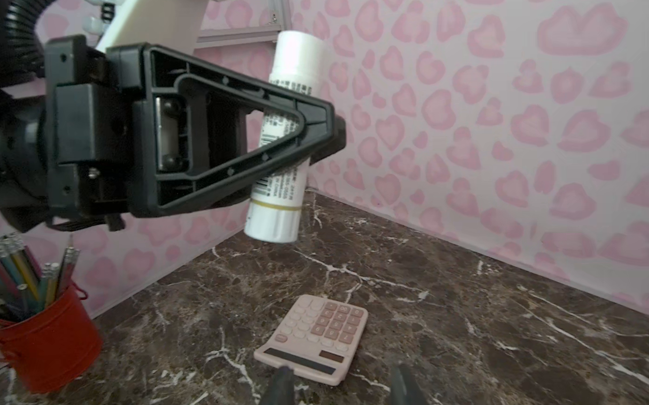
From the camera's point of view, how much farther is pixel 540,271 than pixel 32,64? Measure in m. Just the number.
0.405

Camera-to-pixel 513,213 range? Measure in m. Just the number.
0.565

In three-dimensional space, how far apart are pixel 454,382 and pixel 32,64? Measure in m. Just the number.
0.482

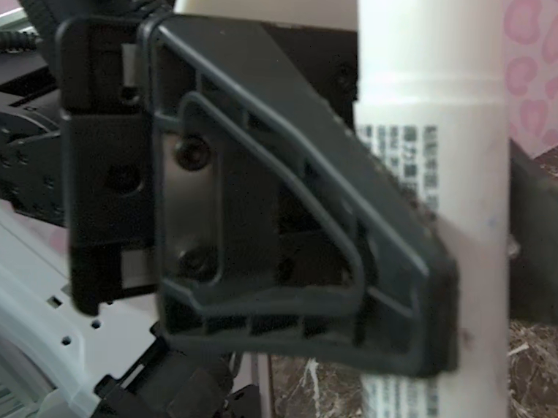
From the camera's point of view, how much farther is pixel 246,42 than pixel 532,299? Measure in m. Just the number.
0.025

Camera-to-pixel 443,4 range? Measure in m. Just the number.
0.062

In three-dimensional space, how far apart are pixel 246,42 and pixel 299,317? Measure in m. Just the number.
0.051

